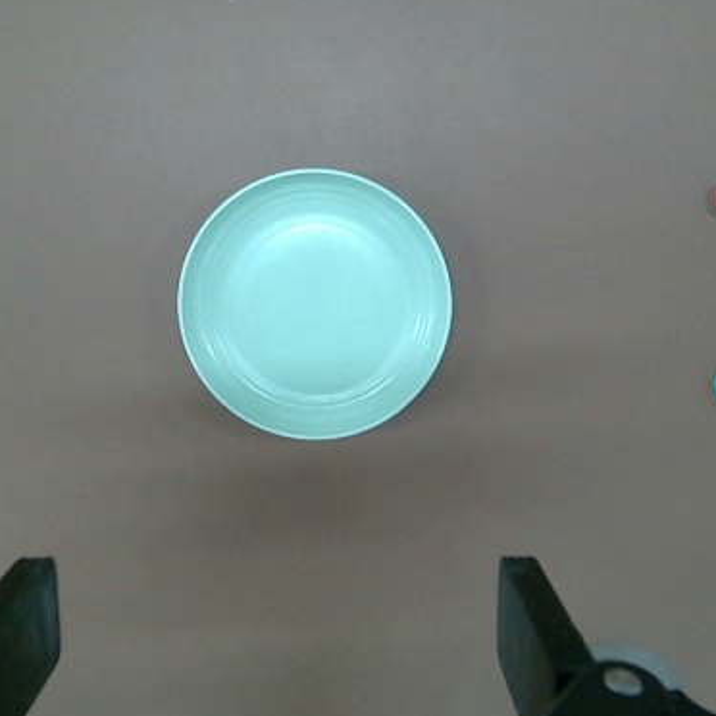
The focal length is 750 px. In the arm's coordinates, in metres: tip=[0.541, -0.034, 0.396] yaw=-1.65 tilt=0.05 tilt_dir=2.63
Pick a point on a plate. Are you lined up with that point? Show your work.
Plate: pixel (314, 306)
Where the gripper would land: (325, 304)
Gap right in the image ~ -0.008 m
Gap up in the image ~ -0.003 m
Image right, in the arm's axes = (cos(yaw), sin(yaw)) = (cos(-1.65), sin(-1.65)) = (-0.079, -0.997)
Image up, in the arm's axes = (-sin(yaw), cos(yaw)) = (0.997, -0.079)
Move = gap right * image right + gap up * image up = -0.008 * (-0.079, -0.997) + (-0.003) * (0.997, -0.079) = (-0.002, 0.008) m
Target = tip + move = (0.541, -0.034) + (-0.002, 0.008) = (0.539, -0.026) m
Distance to move = sqrt((-0.002)**2 + 0.008**2) = 0.008 m
Lined up (within 0.02 m)? 0.008 < 0.02, so yes
